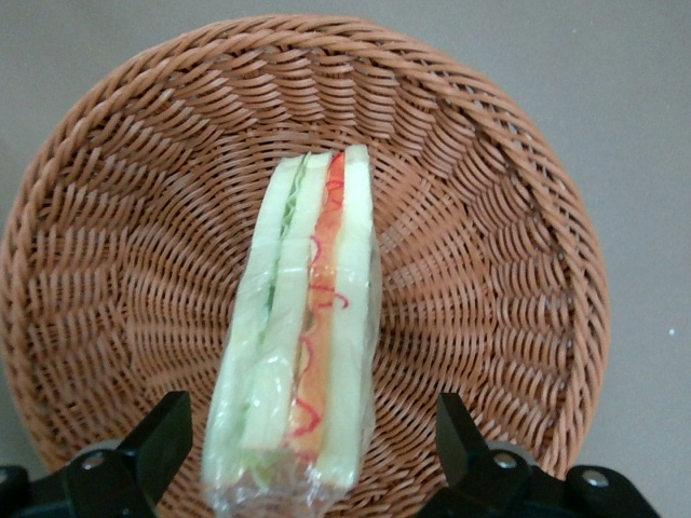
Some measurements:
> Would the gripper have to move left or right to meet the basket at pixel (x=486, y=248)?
Right.
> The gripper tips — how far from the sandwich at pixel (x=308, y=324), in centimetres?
About 3.6 centimetres.
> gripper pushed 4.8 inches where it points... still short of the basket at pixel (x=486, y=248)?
No.
